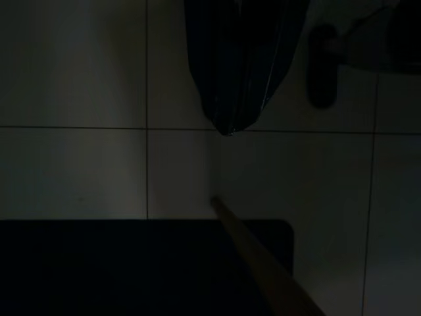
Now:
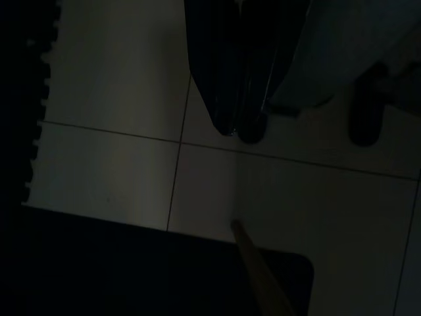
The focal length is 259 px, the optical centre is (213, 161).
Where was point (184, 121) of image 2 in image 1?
[147, 106]
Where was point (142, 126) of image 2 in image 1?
[104, 117]
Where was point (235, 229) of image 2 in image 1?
[215, 205]
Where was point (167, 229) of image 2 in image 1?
[147, 216]
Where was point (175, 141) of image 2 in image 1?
[141, 128]
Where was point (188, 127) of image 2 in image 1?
[152, 112]
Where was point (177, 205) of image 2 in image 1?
[154, 192]
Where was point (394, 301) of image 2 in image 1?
[366, 245]
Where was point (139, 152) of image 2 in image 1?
[105, 145]
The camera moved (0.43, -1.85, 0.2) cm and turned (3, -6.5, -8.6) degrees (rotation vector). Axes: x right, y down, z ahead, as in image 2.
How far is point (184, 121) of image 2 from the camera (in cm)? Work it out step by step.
Match in image 1: (147, 106)
Lens distortion: small
With the camera's turn undone = (147, 106) rotated by (-3, 6.5, 8.6) degrees = (186, 114)
Parallax in y = 114 - 121 = -7 px, too small to triangulate
Depth ≈ 70.2 cm
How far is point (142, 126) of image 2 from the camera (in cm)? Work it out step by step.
Match in image 1: (104, 117)
Lens distortion: small
With the camera's turn undone = (104, 117) rotated by (-3, 6.5, 8.6) degrees = (144, 119)
Parallax in y = 119 - 126 = -7 px, too small to triangulate
Depth ≈ 71.7 cm
